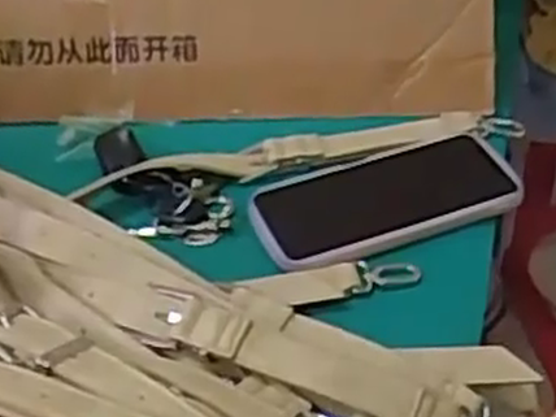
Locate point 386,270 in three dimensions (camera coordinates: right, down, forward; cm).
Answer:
(6.6, 3.8, 59.0)

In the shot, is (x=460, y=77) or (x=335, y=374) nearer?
(x=335, y=374)

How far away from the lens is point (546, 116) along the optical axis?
1.032 meters

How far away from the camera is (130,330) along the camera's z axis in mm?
515

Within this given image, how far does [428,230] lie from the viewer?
614mm

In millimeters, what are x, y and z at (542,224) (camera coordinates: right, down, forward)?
(445, 26, 1612)

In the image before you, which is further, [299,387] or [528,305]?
[528,305]

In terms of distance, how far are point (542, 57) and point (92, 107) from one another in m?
0.522

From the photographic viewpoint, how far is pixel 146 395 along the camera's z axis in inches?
17.40

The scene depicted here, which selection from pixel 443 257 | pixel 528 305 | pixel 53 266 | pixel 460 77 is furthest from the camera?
pixel 528 305

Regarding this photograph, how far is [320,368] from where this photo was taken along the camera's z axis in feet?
1.625

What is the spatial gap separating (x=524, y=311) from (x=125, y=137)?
3.048ft

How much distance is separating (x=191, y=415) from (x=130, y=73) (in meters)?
0.385

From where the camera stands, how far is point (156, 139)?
0.751 metres

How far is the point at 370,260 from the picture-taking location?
23.72 inches

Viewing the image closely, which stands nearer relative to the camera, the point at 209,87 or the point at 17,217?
the point at 17,217

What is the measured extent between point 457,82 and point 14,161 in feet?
1.078

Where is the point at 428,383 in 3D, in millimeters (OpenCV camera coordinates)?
(78, 92, 504)

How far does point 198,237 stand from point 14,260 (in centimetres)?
11.8

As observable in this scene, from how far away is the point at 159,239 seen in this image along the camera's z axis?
641mm

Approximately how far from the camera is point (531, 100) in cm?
102.0

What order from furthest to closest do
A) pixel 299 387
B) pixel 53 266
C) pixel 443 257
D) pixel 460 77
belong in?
pixel 460 77, pixel 443 257, pixel 53 266, pixel 299 387

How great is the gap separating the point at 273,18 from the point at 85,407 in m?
0.397
